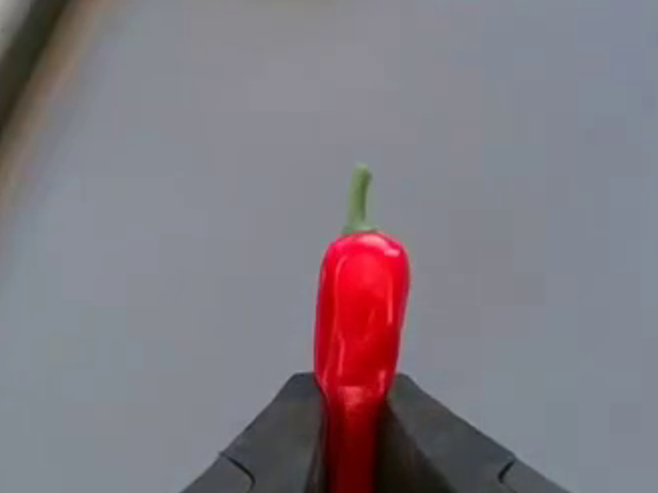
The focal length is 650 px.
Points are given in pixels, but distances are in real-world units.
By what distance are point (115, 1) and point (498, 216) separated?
0.687ft

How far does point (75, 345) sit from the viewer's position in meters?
0.257

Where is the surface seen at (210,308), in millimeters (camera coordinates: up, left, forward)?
(-26, 49, 263)

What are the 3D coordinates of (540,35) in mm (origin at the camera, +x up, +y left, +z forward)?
(97, -97, 312)

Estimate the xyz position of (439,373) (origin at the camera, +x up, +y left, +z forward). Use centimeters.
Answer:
(-4.9, -4.3, 25.3)

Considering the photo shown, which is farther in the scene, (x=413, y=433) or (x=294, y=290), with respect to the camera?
(x=294, y=290)

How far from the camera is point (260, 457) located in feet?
0.231

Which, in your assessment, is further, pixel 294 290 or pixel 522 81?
pixel 522 81

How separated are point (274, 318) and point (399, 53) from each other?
0.452 ft

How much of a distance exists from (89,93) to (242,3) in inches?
3.35

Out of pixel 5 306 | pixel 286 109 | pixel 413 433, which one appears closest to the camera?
pixel 413 433

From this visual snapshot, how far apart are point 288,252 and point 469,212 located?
0.078 m

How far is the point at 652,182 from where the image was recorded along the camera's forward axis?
0.932 ft

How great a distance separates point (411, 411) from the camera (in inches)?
3.40

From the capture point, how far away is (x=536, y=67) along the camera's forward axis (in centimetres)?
30.5

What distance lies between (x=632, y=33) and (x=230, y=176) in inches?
7.71

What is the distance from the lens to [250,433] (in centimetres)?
7.7

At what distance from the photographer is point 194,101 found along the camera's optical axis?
29.9 centimetres

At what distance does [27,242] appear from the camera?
27.3 cm

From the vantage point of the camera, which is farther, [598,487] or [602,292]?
[602,292]

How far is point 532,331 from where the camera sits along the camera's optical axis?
26.0 cm

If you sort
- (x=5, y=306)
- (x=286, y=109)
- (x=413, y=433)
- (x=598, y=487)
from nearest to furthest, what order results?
(x=413, y=433) < (x=598, y=487) < (x=5, y=306) < (x=286, y=109)

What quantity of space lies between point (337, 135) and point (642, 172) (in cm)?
13.1
